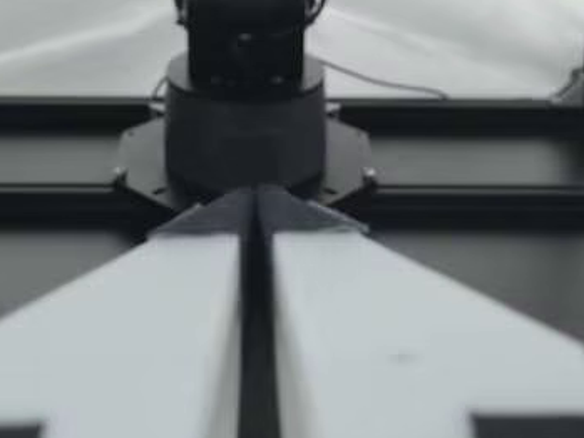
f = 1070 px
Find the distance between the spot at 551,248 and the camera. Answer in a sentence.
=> The depth is 76.6 cm.
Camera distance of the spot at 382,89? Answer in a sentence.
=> The camera is 99.1 cm from the spot at 382,89.
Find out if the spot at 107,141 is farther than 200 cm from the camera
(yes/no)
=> no
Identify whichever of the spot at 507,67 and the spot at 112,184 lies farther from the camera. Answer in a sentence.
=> The spot at 507,67 is further away.
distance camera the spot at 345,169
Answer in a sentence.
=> The camera is 81.7 cm from the spot at 345,169.
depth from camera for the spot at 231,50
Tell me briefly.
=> Around 73.0 cm.
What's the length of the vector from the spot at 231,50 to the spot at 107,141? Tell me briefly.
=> Best guess: 21.2 cm.
